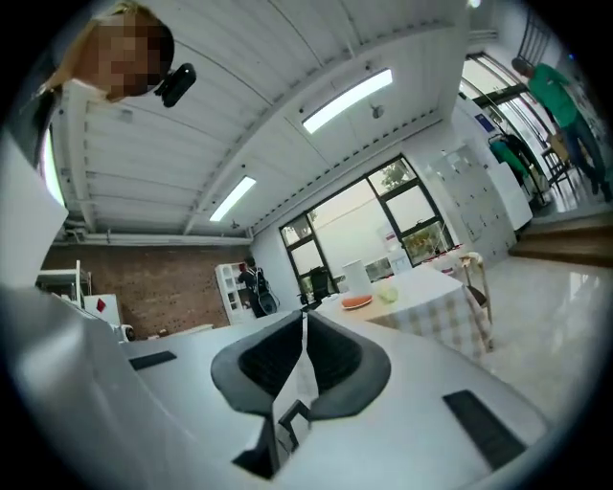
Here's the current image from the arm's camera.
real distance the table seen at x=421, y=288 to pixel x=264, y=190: 10 ft
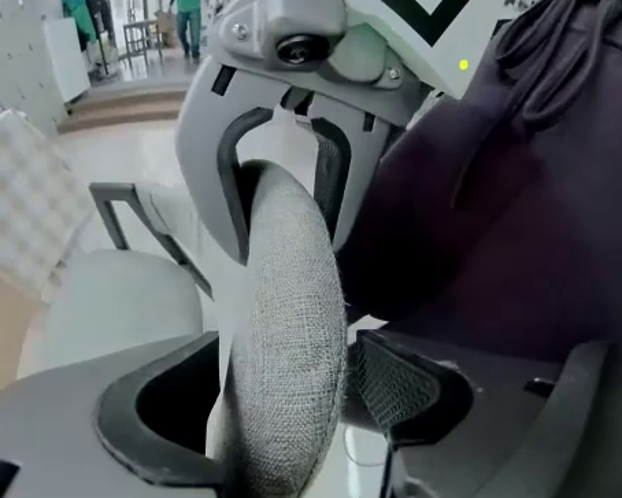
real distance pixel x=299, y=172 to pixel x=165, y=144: 4 ft
